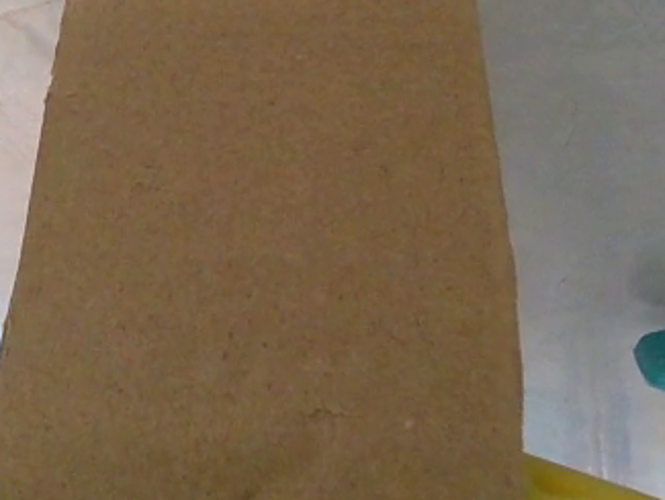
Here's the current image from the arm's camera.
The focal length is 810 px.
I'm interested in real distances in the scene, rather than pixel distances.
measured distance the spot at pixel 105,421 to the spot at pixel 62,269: 1.6 cm
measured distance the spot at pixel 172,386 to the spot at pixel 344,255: 2.0 cm
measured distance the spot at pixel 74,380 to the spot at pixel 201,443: 1.3 cm
